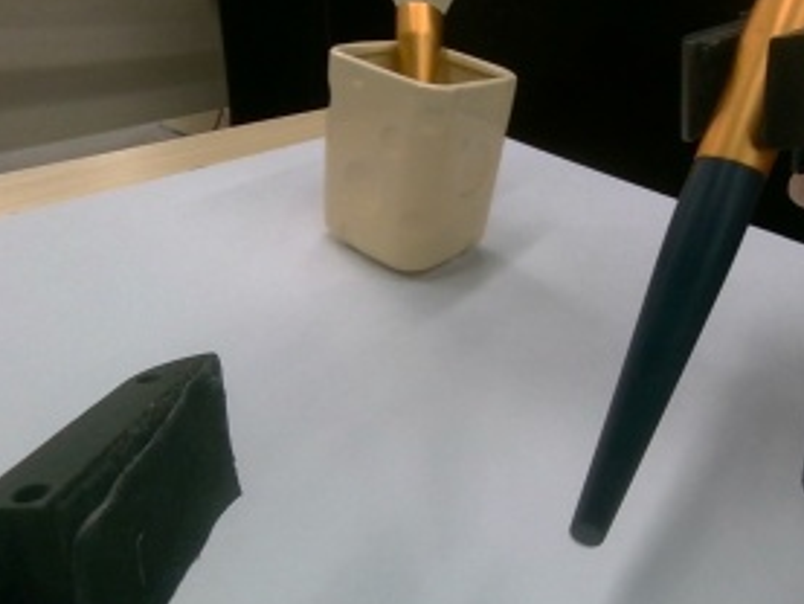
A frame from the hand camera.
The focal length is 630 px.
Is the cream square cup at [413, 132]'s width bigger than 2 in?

yes

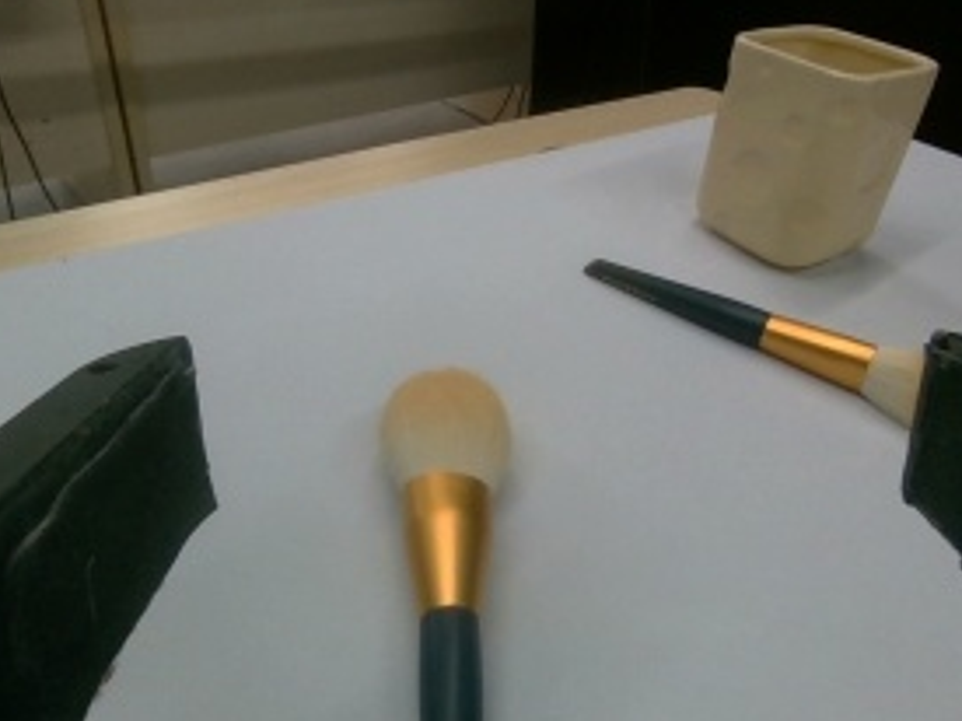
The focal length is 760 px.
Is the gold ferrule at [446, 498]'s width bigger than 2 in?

no

